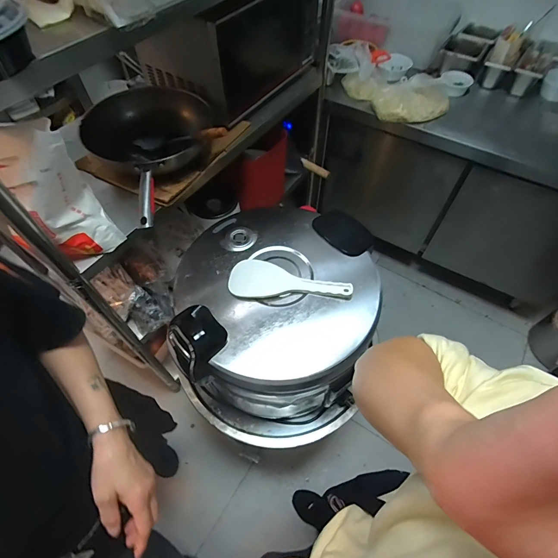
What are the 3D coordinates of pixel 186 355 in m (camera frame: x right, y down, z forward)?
(-0.174, 0.144, 0.626)

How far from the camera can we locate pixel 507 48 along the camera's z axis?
53.68 inches

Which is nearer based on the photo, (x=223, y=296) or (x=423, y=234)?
(x=223, y=296)

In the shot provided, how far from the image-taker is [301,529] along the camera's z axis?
1.263 metres

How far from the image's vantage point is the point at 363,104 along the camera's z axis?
136.7 cm

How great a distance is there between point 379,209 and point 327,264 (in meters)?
1.062

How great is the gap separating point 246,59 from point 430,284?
1.387m

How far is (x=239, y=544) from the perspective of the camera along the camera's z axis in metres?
1.242

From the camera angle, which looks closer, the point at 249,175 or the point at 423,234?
the point at 249,175

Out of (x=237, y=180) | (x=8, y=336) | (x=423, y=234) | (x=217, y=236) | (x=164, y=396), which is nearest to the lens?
(x=8, y=336)

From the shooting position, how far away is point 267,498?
1312mm

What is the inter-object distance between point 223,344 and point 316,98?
1.090m

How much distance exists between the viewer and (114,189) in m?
0.917

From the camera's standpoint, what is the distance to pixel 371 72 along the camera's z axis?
4.504 ft

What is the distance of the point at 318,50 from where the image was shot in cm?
120.5

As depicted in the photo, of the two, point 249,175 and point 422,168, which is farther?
point 422,168

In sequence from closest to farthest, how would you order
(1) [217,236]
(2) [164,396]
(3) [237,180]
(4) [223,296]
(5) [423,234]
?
(4) [223,296] < (1) [217,236] < (3) [237,180] < (2) [164,396] < (5) [423,234]

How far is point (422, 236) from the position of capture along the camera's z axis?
1.647m

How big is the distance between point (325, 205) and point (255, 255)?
120.7cm

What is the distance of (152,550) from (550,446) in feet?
3.513

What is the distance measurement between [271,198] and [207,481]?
1156mm

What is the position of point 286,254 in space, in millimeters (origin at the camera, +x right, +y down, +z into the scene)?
(16, -54, 733)

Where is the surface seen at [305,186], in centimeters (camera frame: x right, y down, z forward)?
(13.0, -45.2, 162.8)
